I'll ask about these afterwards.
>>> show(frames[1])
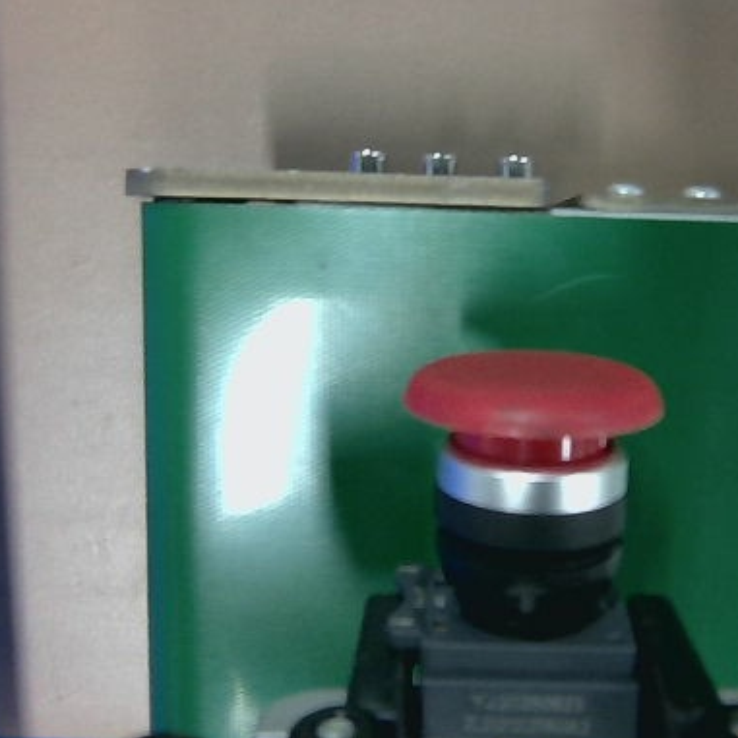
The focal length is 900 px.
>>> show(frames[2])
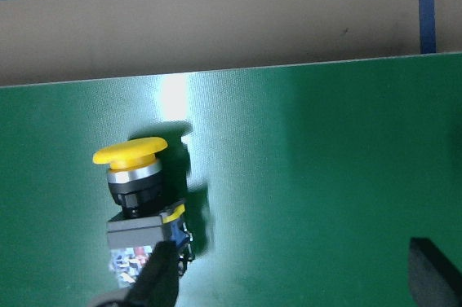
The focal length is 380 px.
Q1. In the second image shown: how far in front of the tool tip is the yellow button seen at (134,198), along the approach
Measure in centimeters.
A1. 5.2 cm

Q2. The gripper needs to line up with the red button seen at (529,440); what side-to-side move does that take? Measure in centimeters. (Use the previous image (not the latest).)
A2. left: 0.2 cm

